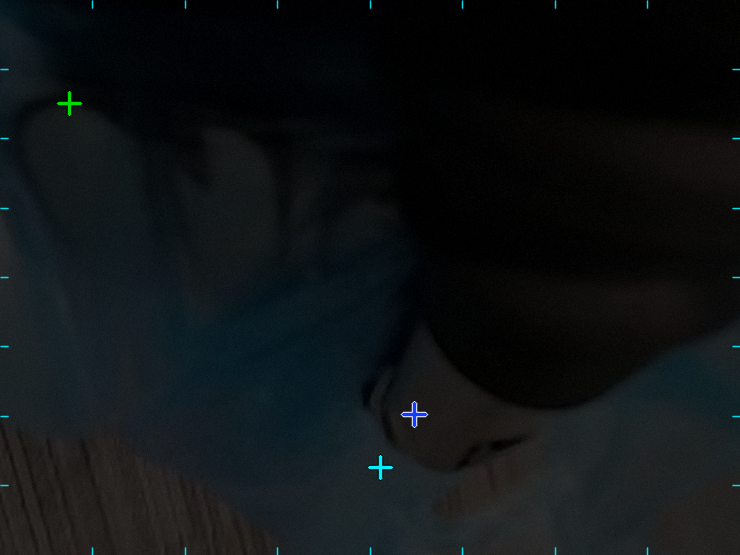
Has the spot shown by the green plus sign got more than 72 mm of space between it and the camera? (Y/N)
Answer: Y
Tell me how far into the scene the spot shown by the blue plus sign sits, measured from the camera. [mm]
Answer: 90
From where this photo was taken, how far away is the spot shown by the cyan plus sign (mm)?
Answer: 138
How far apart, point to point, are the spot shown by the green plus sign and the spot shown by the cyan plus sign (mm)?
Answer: 88
